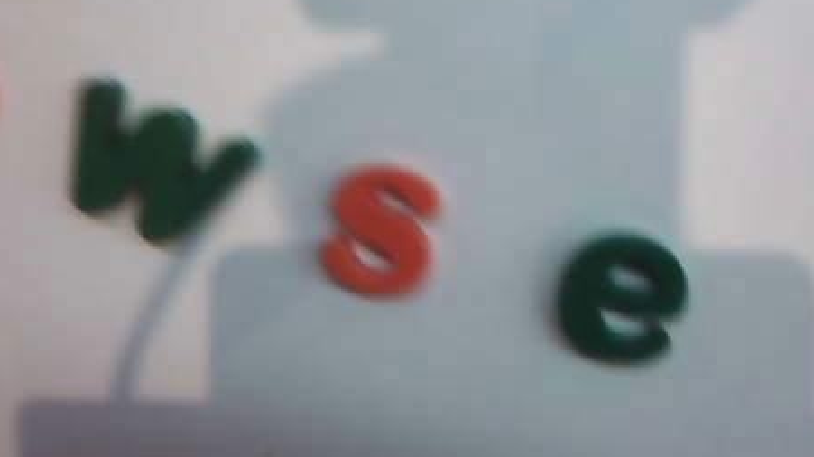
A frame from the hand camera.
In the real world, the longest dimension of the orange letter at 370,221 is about 2 cm.
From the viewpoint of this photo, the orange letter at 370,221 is 15 cm away.
